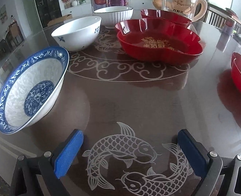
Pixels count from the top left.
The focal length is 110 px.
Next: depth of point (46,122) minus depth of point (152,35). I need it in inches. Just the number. -3.9
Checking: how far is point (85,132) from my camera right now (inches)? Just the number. 4.7
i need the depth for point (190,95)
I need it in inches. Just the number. 5.4
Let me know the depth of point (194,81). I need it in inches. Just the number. 5.9
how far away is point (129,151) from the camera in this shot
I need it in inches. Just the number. 4.1
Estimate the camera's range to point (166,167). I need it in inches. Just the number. 3.6
